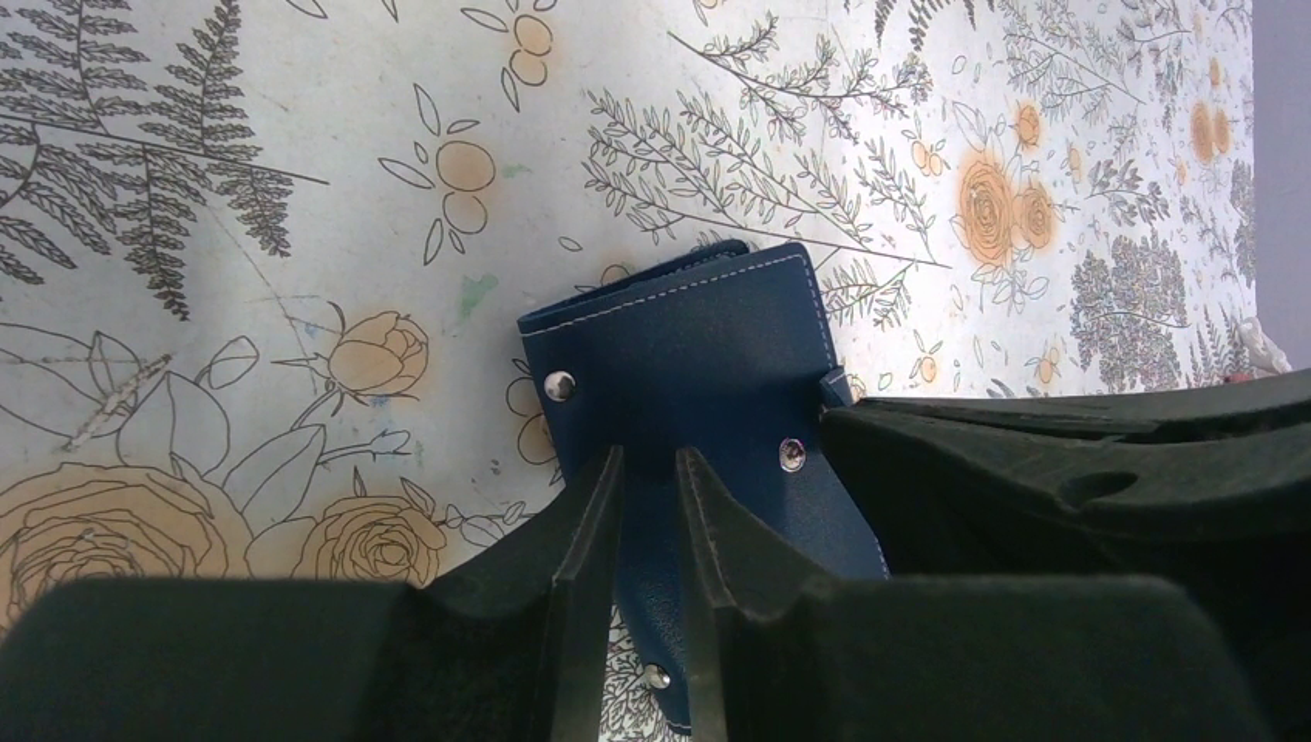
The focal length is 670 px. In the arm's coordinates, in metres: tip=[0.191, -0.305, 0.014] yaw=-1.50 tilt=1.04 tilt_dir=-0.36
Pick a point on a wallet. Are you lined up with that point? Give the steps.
Wallet: pixel (681, 359)
Going straight down, the gripper lands at: (648, 461)
Gap right in the image ≈ 0.009 m
Gap up in the image ≈ 0.023 m
Image right, in the arm's axes = (cos(yaw), sin(yaw)) = (cos(-1.50), sin(-1.50)) = (0.071, -0.997)
Image up, in the arm's axes = (-sin(yaw), cos(yaw)) = (0.997, 0.071)
Move = gap right × image right + gap up × image up = 0.009 × (0.071, -0.997) + 0.023 × (0.997, 0.071) = (0.024, -0.007) m
Target = tip + move = (0.191, -0.305) + (0.024, -0.007) = (0.215, -0.312) m
Length of the move = √(0.024² + (-0.007)²) = 0.025 m
Lined up (within 0.02 m)? 0.025 ≥ 0.02, so no
